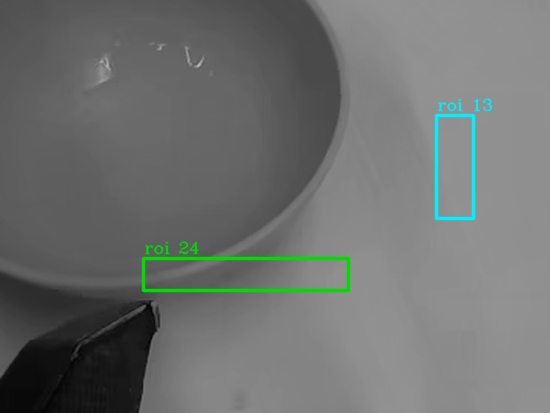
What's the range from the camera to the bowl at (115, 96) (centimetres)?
24.9 cm
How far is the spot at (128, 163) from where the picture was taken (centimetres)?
23.8 cm
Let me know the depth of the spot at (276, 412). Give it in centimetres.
19.6 cm
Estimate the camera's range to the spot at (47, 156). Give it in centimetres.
23.4 cm
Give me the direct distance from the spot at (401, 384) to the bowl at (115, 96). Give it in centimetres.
15.6 cm
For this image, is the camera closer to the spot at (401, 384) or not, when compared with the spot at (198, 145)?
yep
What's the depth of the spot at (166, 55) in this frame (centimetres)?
25.3 cm
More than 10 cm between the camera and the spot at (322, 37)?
yep
